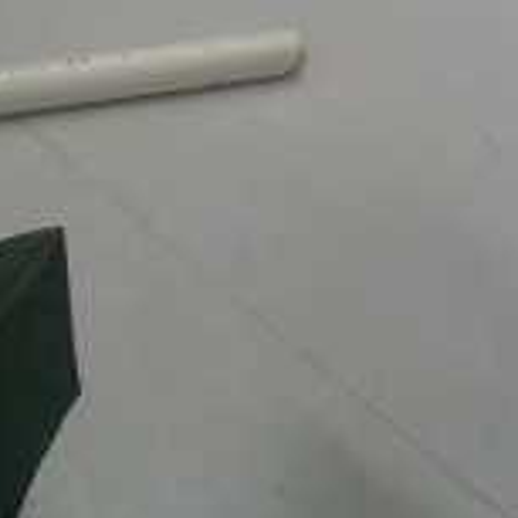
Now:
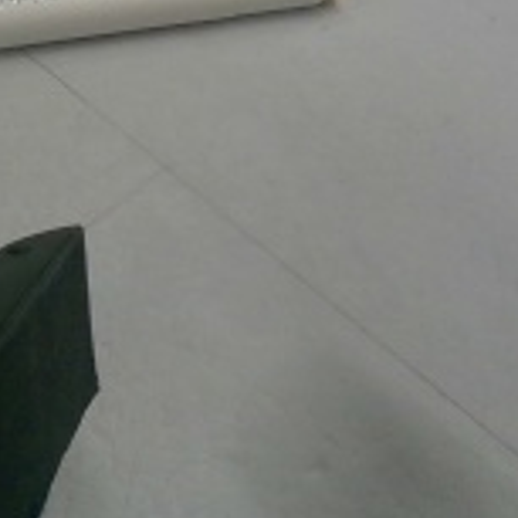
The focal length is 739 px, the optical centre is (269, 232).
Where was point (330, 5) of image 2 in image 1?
[294, 75]
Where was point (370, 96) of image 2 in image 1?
[330, 157]
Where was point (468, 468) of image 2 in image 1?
[415, 493]
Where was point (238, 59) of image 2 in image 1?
[210, 124]
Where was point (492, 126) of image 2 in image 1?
[441, 183]
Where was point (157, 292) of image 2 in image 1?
[131, 335]
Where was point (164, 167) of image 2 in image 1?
[140, 222]
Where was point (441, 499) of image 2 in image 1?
out of view
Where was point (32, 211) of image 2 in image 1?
hidden
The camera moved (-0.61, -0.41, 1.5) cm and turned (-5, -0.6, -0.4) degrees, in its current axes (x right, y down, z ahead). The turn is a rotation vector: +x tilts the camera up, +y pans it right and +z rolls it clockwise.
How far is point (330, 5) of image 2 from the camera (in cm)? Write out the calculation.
In image 1: (294, 75)
Lens distortion: small
Corrected for the turn = (294, 75) rotated by (5, 0.6, 0.4) degrees = (304, 6)
Shift in x = 304 − 330 = -26 px
Pixels from centre = 304 − 269 = 35 px
Depth = (focal length × move right − pixels from centre × move ahead) ÷ shift = (739 × (-0.61) − 35 × 1.5) ÷ (-26) = (-450.79 − 52.5) ÷ (-26) = -503.29 ÷ (-26) = 19.4 cm
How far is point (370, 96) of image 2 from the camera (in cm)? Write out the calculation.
In image 1: (330, 157)
Lens distortion: small
Corrected for the turn = (330, 157) rotated by (5, 0.6, 0.4) degrees = (339, 91)
Shift in x = 339 − 370 = -31 px
Pixels from centre = 339 − 269 = 70 px
Depth = (focal length × move right − pixels from centre × move ahead) ÷ shift = (739 × (-0.61) − 70 × 1.5) ÷ (-31) = (-450.79 − 105) ÷ (-31) = -555.79 ÷ (-31) = 17.9 cm
